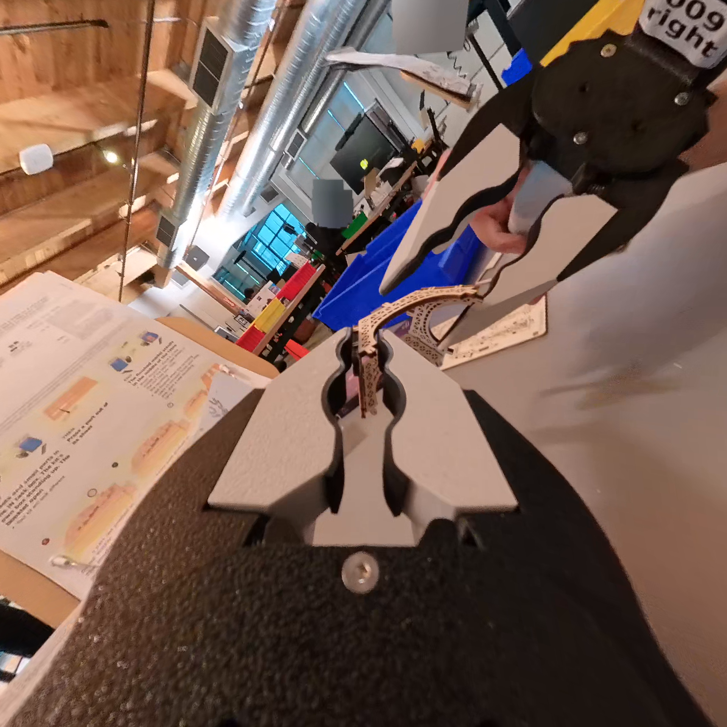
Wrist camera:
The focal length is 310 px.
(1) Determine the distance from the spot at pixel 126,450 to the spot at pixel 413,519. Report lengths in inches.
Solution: 16.7in
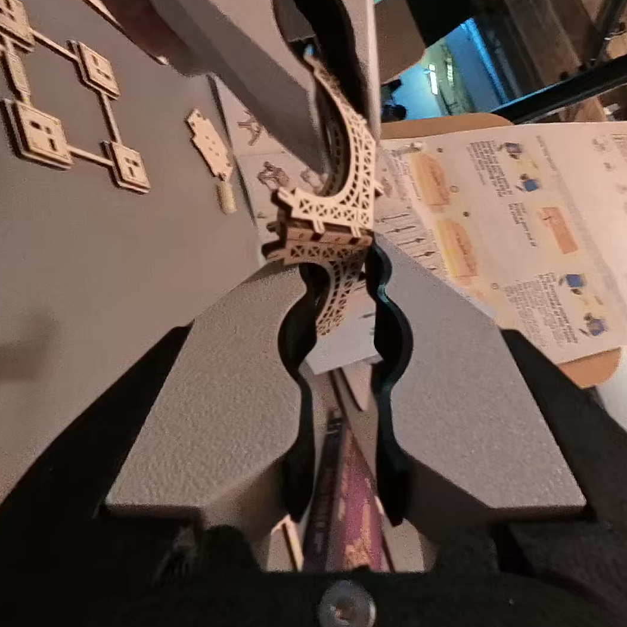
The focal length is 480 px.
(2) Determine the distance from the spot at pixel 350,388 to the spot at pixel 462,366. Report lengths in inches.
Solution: 18.8in
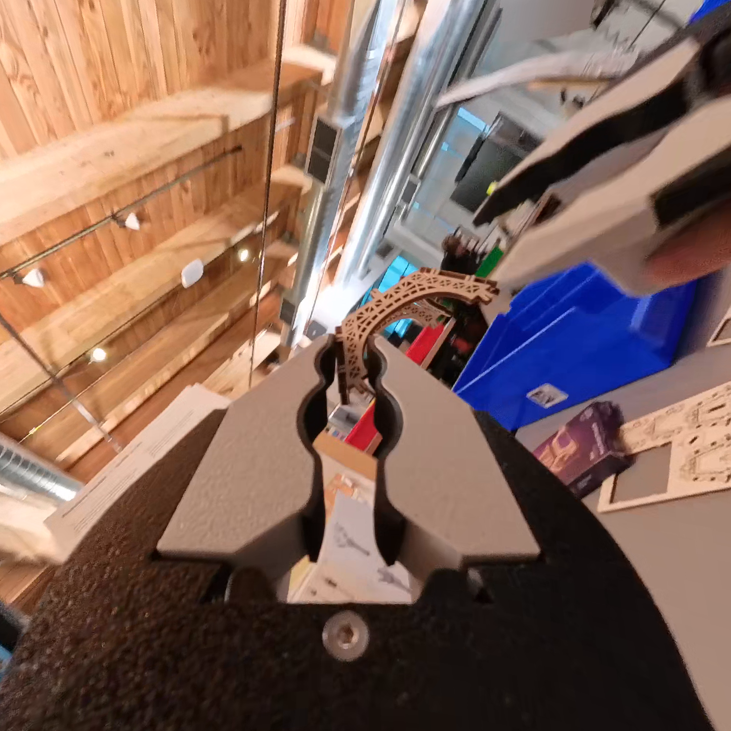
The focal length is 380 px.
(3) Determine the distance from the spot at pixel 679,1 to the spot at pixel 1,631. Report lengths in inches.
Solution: 239.0in
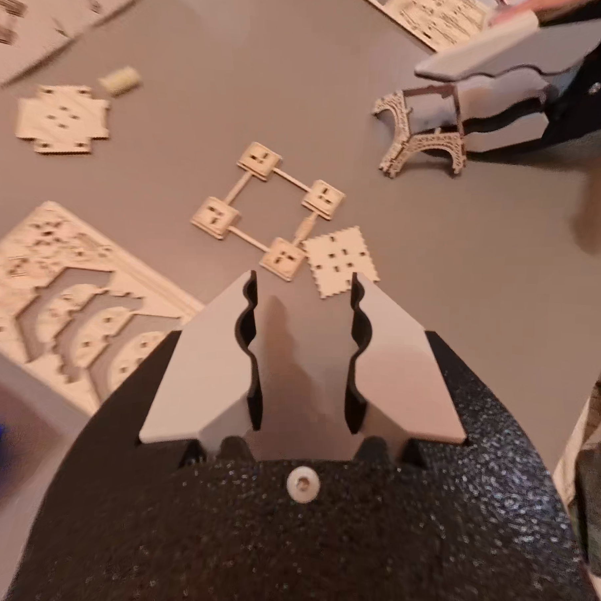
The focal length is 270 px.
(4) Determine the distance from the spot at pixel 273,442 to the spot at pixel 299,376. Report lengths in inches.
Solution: 1.7in
